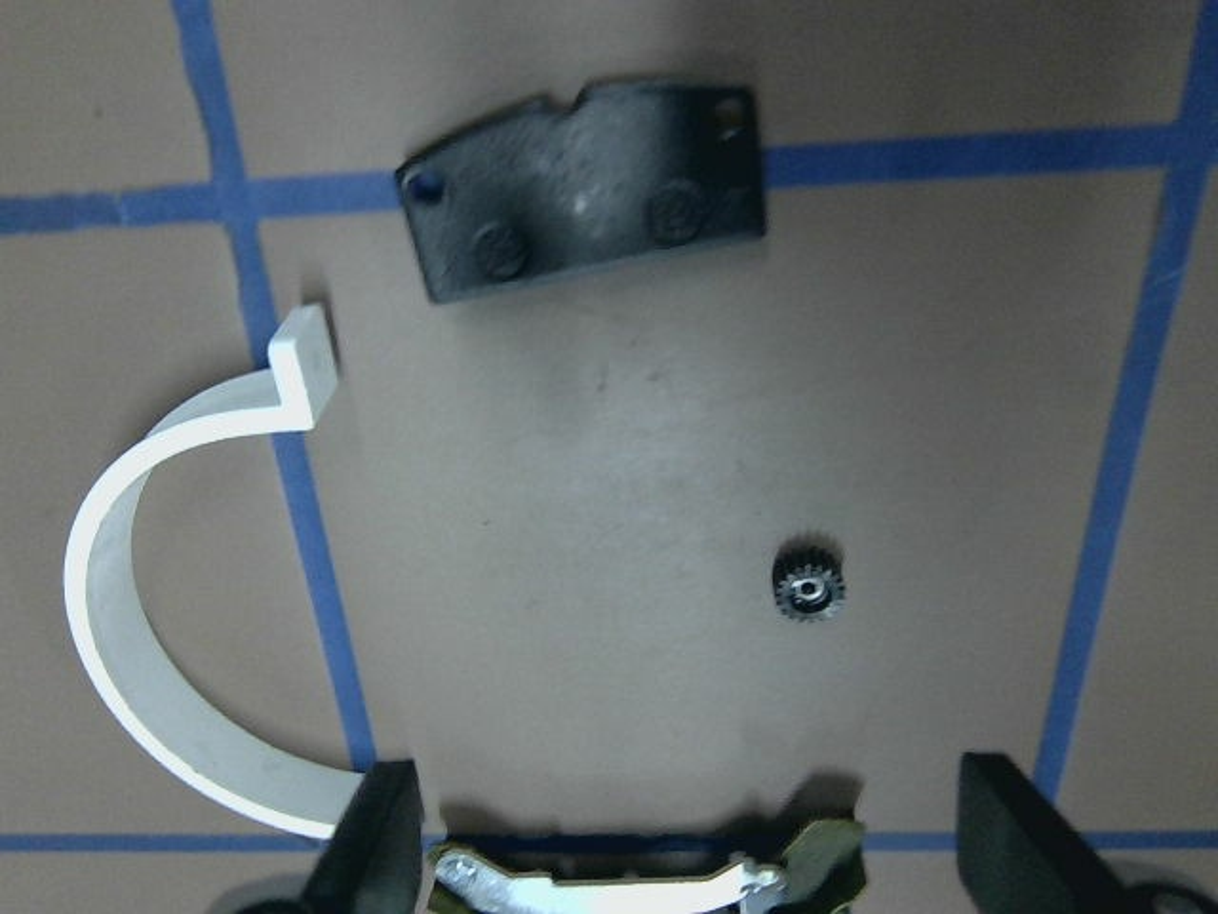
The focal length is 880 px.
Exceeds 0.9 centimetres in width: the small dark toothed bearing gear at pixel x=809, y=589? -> Yep.
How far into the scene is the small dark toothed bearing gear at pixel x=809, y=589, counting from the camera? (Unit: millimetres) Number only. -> 269
